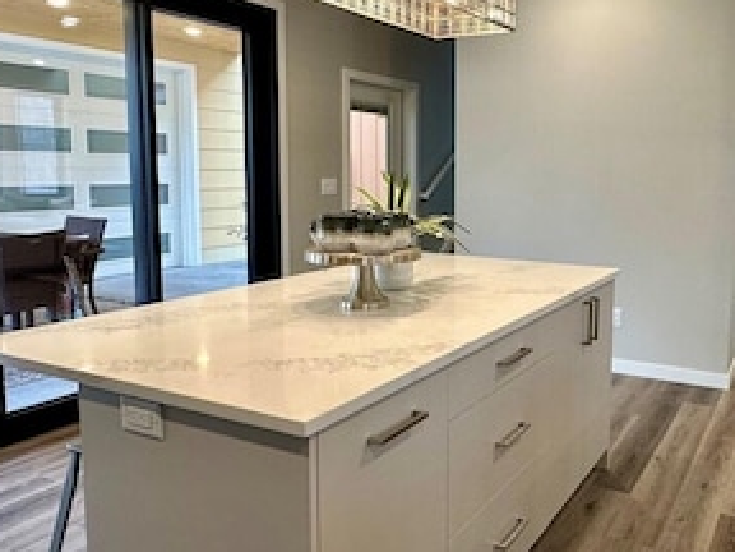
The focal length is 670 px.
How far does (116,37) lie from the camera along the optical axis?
3801 millimetres

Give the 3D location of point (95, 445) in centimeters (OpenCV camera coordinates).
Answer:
(-53, 35, 161)

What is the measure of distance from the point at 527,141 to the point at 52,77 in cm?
256

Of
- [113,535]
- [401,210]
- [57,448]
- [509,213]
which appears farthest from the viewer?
[509,213]

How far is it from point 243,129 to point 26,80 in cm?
126

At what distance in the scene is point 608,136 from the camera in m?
3.85

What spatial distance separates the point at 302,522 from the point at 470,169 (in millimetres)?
3534

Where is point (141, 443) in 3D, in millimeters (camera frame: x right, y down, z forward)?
(-416, 325, 1509)

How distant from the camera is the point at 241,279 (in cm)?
466

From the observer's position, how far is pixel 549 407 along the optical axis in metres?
2.17

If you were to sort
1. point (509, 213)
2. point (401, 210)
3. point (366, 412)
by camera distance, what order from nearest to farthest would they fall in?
point (366, 412), point (401, 210), point (509, 213)

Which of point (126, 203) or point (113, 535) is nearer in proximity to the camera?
point (113, 535)

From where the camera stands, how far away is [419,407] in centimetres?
151

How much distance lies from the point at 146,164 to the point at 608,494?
9.50ft

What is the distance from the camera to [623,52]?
3.71 m

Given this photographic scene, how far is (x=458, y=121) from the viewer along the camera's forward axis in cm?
450

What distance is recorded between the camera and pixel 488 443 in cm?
181

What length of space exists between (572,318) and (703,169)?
186cm

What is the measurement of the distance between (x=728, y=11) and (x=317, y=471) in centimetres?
343

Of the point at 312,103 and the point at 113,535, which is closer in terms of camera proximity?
the point at 113,535

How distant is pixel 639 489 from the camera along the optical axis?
260cm

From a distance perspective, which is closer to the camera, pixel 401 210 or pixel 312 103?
pixel 401 210

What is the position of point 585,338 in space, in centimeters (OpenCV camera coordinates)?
(84, 24, 241)
